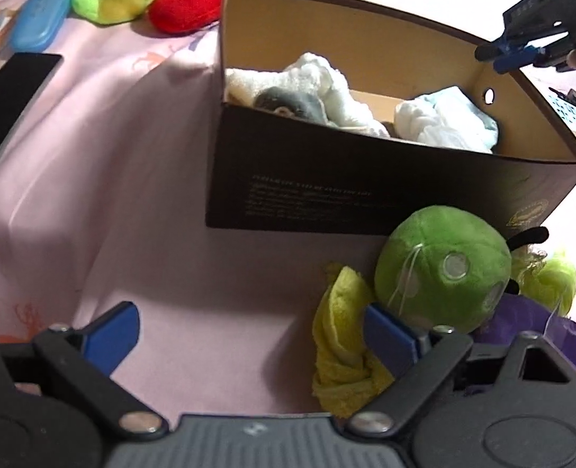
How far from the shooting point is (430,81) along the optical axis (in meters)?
0.438

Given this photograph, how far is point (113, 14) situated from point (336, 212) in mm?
410

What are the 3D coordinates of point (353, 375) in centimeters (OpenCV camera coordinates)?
(3.8, 8.0, 21.2)

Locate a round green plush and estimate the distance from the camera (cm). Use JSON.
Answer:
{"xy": [442, 273], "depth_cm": 18.7}

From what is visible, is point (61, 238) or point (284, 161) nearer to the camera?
point (284, 161)

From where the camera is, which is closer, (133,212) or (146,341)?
(146,341)

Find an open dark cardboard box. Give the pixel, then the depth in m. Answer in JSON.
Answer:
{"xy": [352, 199], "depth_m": 0.264}

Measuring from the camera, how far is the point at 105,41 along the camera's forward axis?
1.379ft

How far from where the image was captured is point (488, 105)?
42.4 centimetres

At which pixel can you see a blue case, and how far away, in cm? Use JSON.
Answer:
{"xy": [42, 14], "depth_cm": 36.5}

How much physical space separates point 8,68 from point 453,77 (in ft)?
1.751

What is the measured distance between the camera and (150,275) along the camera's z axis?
10.06 inches

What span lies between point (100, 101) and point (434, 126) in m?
0.333

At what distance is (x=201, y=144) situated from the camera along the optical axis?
1.098ft

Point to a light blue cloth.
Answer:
(452, 119)

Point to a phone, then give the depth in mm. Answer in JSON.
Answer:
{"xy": [0, 109], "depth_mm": 308}

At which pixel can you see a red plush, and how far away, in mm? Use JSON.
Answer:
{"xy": [188, 0], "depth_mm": 429}

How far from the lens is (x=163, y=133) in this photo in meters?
0.340

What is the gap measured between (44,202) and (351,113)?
276 mm

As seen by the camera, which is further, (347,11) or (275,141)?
(347,11)

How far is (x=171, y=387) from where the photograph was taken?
21.6cm

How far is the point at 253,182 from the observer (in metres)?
0.246

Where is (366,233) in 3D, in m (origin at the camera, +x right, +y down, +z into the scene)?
(0.062, 0.000, 0.309)
